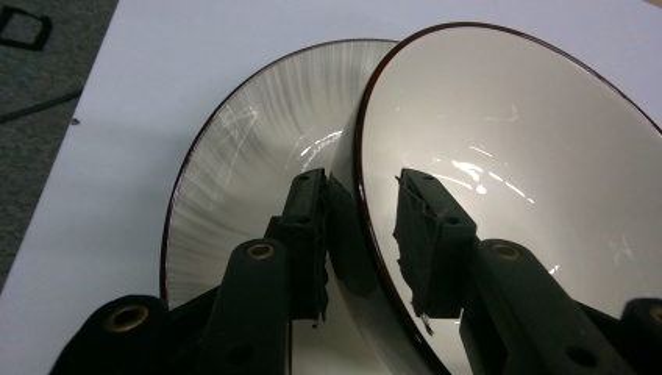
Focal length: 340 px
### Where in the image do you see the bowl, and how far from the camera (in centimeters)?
(500, 147), 15.4 centimetres

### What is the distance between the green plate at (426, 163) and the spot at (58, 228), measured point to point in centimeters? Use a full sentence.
I can't find the green plate in this picture.

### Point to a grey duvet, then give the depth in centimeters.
I don't see a grey duvet.

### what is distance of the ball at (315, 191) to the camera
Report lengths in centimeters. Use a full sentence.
I can't see the ball here.

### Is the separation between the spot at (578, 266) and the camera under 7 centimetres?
no

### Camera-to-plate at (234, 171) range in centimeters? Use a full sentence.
From where the picture was taken, the plate at (234, 171) is about 11.4 centimetres away.

